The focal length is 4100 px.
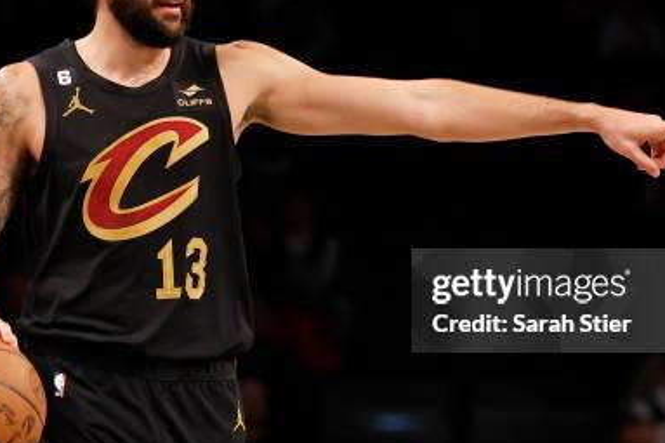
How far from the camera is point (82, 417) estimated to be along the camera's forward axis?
908 cm

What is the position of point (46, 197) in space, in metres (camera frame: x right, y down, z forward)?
(-0.65, -0.06, 9.29)

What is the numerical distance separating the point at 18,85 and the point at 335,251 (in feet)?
30.8

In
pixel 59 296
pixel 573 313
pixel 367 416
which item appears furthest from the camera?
pixel 367 416

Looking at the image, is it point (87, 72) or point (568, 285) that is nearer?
point (87, 72)

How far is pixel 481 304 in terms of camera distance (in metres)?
13.2

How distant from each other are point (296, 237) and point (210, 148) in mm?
9085

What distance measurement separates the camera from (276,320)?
18.2 m

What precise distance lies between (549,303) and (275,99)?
357 cm

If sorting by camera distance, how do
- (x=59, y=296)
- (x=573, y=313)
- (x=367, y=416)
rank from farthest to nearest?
(x=367, y=416), (x=573, y=313), (x=59, y=296)

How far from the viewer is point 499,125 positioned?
967 centimetres

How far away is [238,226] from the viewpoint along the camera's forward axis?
372 inches

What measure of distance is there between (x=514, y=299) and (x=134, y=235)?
4150 millimetres

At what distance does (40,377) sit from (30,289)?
10.5 inches

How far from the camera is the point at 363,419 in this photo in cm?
1895

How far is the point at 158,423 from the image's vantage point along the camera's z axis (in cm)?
912

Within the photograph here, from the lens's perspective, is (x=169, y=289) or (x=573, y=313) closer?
(x=169, y=289)

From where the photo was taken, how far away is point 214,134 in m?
9.50

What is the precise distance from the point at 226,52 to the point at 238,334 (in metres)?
0.78

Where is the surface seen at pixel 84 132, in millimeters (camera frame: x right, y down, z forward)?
(-562, -200, 9278)

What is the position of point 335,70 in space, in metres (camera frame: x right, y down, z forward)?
(0.02, -0.75, 20.35)

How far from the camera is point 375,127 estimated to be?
9796 millimetres

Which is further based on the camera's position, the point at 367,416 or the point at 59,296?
the point at 367,416
